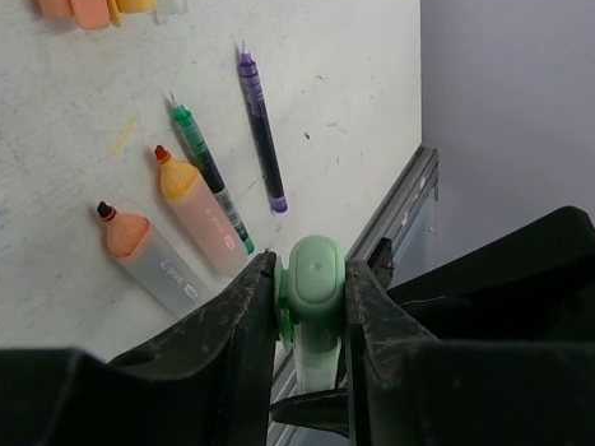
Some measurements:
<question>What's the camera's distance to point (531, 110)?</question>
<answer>Its depth is about 59.5 centimeters.</answer>
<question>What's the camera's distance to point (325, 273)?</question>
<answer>Its depth is about 12.8 centimeters.</answer>
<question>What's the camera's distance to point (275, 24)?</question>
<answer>Its depth is about 31.7 centimeters.</answer>
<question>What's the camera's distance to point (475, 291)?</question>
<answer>Its depth is about 17.5 centimeters.</answer>
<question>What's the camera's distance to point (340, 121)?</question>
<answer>Its depth is about 42.7 centimeters.</answer>
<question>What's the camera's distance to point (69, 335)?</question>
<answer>Its depth is about 23.0 centimeters.</answer>
